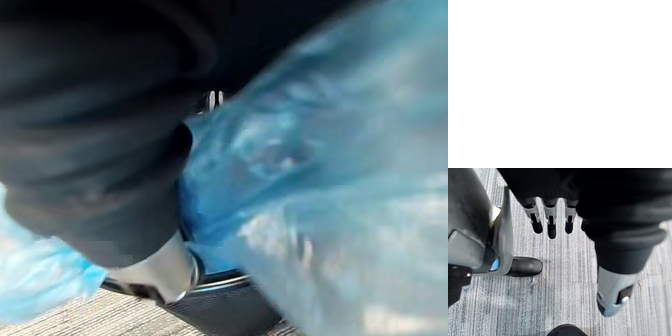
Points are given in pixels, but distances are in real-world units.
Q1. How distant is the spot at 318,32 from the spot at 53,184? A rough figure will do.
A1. 4 inches.

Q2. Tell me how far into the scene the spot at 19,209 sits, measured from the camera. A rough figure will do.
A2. 3 inches.

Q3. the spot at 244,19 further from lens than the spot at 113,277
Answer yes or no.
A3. No.

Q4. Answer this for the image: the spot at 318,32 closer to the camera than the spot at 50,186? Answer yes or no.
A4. No.

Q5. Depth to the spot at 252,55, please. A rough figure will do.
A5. 3 inches.

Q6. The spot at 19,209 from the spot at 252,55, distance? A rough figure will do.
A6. 3 inches.

